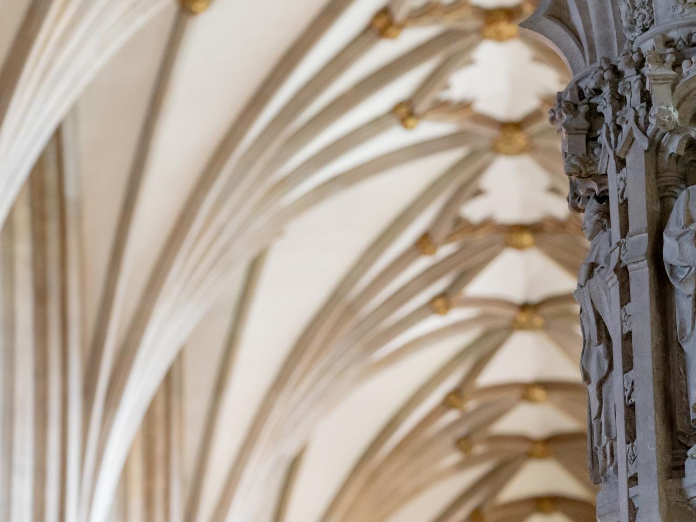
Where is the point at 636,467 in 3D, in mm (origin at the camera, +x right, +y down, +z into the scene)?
(969, 693, 5400)

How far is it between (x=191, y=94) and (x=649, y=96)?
1014cm

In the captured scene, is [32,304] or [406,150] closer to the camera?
[32,304]

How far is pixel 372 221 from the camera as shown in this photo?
62.7ft

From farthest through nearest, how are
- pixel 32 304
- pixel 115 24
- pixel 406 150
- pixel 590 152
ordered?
1. pixel 406 150
2. pixel 32 304
3. pixel 115 24
4. pixel 590 152

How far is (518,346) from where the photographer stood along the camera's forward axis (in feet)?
76.1

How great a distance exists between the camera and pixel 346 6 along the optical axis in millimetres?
15254

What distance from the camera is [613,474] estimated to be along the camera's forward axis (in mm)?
5599

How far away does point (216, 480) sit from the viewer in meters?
19.3

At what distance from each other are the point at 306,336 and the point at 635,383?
47.2ft

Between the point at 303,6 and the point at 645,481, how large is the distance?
1055cm

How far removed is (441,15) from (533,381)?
31.7 ft

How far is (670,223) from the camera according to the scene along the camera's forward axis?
18.2 ft

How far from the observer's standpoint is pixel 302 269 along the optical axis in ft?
63.6

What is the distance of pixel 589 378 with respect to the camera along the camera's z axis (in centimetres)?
581

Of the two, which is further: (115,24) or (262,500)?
(262,500)

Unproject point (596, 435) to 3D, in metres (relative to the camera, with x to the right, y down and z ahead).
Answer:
(0.89, 0.63, 5.78)

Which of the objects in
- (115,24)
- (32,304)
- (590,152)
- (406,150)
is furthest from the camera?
(406,150)

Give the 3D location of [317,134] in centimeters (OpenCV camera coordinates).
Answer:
(-31, -127, 1630)

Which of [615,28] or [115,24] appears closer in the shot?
[615,28]

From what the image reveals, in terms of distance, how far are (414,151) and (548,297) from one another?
16.7 feet

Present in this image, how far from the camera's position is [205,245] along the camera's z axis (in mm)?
16115

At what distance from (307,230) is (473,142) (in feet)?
7.47
